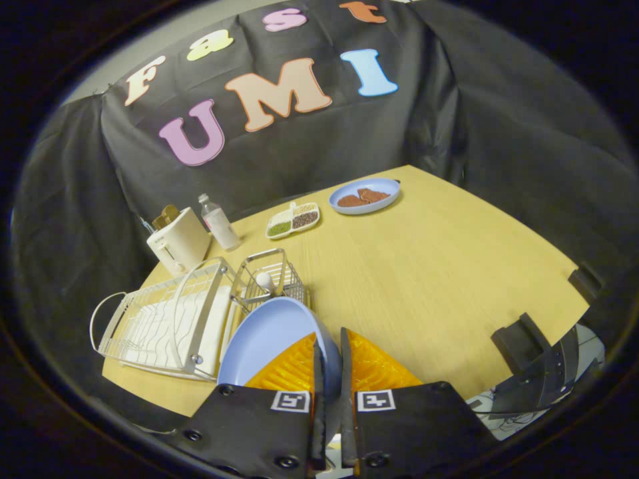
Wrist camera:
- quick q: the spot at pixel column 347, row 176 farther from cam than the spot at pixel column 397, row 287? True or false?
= true
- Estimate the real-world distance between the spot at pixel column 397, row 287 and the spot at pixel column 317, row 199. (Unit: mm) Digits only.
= 455
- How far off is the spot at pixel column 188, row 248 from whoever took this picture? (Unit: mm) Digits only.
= 560
